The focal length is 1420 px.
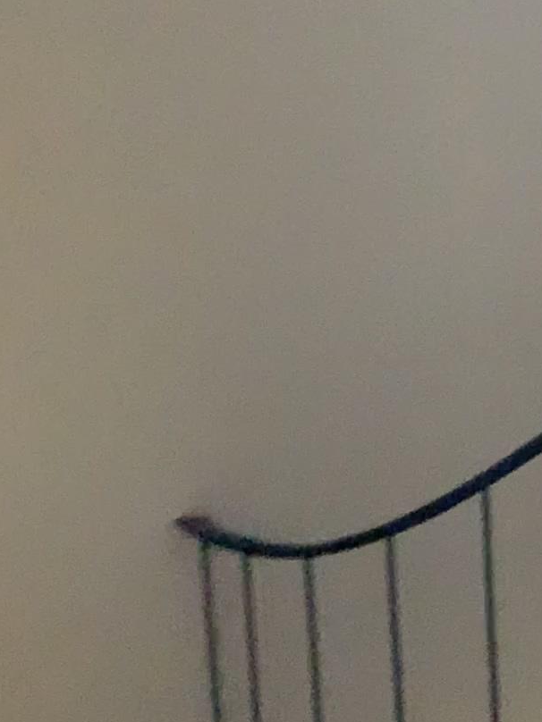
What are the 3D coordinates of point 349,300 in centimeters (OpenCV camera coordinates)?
(14, -10, 249)

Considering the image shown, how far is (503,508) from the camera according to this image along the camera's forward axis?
2.57 meters

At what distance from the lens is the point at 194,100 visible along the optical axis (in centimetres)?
242

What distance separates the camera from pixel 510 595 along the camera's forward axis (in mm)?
2590

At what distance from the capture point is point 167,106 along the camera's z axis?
241cm

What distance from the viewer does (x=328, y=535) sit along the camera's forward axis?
2.54 meters

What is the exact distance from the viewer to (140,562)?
251 centimetres

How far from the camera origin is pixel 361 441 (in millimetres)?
2528

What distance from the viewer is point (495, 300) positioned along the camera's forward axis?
253 centimetres

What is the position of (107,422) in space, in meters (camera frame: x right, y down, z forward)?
(-0.28, 0.11, 2.46)

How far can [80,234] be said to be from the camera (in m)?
2.42
